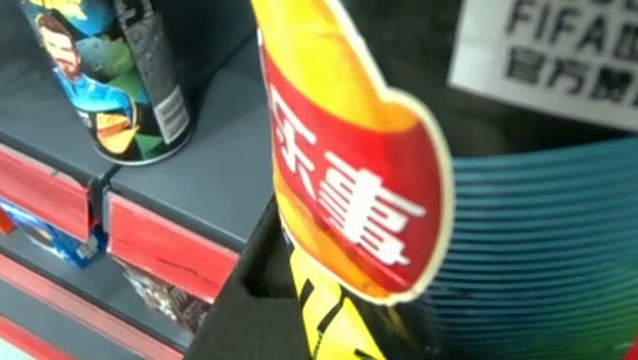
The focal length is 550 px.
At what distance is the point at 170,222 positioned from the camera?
0.369 m

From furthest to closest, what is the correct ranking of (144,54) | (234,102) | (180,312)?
1. (180,312)
2. (234,102)
3. (144,54)

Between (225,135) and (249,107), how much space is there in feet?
0.101

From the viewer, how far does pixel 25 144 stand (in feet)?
1.357

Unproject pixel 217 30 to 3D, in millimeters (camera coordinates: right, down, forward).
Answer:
(-85, -129, 478)

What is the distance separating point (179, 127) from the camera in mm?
386

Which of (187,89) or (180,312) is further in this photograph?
(180,312)

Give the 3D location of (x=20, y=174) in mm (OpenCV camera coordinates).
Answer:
(-206, -5, 415)

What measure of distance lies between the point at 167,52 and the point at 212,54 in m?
0.115

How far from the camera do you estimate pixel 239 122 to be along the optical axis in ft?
1.356

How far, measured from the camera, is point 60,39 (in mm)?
309

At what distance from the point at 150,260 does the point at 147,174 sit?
58 millimetres

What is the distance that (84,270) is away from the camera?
2.670ft

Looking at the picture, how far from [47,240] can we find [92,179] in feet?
1.512

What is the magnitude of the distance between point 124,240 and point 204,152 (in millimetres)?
79

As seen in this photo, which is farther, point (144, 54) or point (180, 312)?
point (180, 312)

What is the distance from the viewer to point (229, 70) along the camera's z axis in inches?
17.57

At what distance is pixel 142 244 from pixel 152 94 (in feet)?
0.339

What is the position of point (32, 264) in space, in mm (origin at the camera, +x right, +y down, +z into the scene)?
(-392, 115, 827)

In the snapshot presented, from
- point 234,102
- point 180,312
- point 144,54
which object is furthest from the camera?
point 180,312

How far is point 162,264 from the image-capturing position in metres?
0.386

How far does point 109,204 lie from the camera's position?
0.387m

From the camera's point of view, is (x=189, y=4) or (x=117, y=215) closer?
(x=117, y=215)
